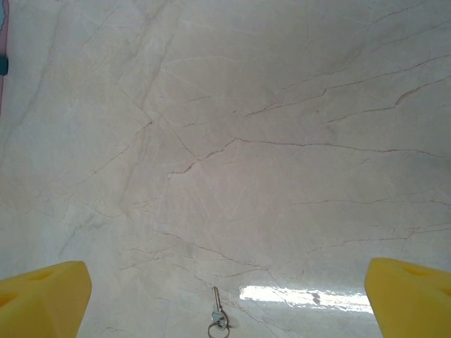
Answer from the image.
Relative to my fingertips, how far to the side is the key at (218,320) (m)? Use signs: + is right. -0.005
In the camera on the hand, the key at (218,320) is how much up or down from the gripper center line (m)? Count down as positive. 0.115
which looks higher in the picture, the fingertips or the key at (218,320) the fingertips
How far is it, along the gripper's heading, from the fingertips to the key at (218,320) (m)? 0.064
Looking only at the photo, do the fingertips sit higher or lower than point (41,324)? higher
